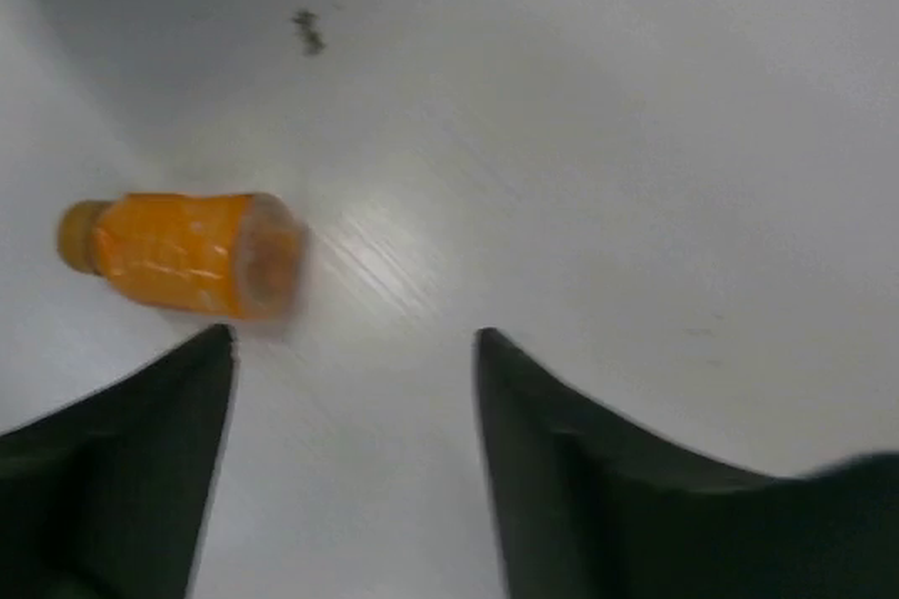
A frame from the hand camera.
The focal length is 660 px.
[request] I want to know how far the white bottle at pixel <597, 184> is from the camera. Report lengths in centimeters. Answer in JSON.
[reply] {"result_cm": null}
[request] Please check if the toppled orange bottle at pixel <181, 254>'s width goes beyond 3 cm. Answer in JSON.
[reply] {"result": true}
